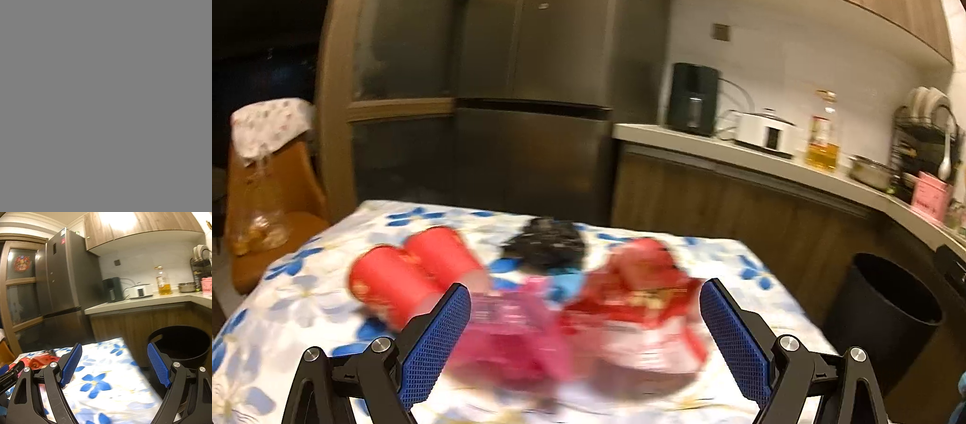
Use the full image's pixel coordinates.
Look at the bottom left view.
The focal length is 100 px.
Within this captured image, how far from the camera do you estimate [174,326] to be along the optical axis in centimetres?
33.8

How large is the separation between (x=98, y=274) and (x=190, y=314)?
123.4cm

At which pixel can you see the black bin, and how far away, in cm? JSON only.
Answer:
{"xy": [180, 342], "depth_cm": 33.0}

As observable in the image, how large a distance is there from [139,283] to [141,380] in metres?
1.05

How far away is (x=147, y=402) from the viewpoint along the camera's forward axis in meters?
0.15

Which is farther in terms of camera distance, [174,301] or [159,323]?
[159,323]

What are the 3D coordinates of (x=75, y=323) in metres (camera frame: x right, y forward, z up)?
(-0.304, 0.965, -0.056)

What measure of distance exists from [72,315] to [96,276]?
0.66 meters

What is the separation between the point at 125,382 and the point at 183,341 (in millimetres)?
291

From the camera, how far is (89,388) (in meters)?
0.23

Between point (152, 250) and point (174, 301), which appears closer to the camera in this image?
point (174, 301)

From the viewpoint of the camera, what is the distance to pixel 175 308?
2.201ft

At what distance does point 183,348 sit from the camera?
1.045 feet

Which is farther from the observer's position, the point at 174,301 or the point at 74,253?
the point at 74,253

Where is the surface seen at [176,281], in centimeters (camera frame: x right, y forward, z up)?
(91.0, 101.8, 48.7)

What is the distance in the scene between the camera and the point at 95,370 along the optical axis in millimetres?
318

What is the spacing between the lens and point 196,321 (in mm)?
526

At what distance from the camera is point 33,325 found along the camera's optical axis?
3.747 feet
